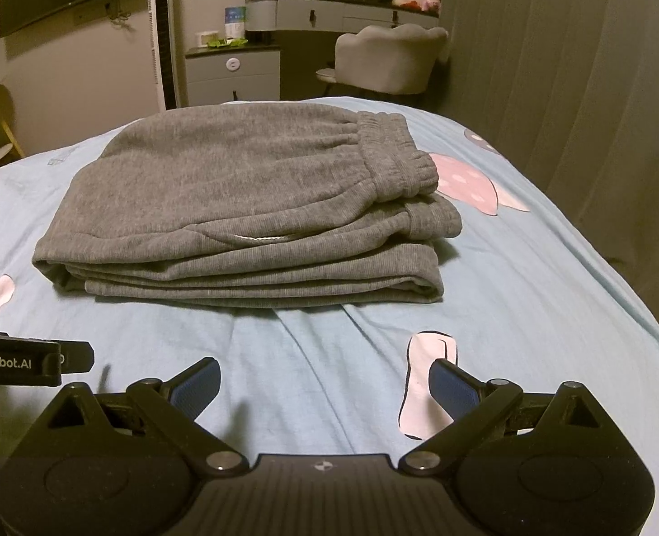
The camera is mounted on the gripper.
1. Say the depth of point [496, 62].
Its depth is about 1.003 metres.
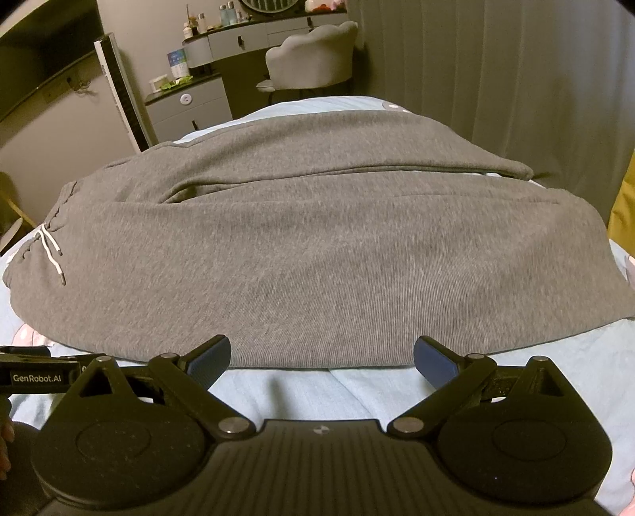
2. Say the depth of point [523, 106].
Its depth is about 0.692 metres.
